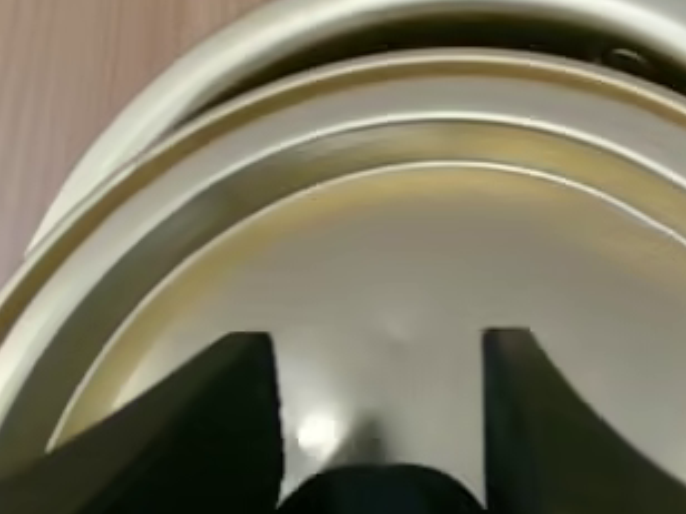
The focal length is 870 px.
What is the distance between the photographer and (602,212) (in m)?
0.138

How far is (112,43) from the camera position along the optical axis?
0.865 feet

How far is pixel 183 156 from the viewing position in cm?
15.1

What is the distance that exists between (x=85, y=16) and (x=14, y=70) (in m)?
0.027

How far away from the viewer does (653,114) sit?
0.130m

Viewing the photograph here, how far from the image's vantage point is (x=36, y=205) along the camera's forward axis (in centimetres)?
26.2

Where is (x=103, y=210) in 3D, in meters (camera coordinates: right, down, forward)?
(-0.040, -0.008, 0.154)

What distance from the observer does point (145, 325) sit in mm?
158

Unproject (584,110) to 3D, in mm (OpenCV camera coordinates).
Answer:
(38, -23, 133)

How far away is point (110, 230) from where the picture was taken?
153 millimetres

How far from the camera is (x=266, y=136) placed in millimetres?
148

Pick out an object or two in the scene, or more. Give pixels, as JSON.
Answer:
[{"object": "lid", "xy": [638, 357]}]
